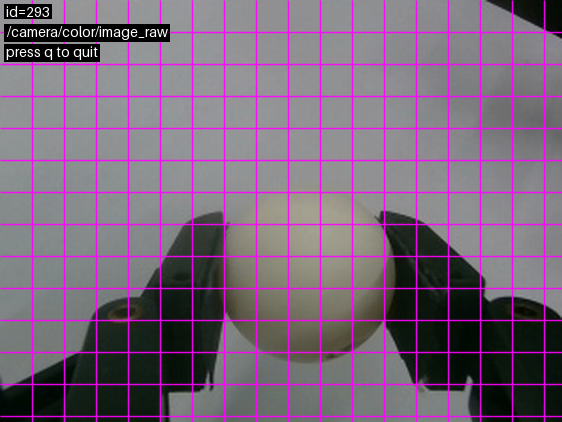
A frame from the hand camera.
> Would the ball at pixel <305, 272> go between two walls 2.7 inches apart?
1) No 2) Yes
2
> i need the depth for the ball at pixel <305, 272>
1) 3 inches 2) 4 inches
1
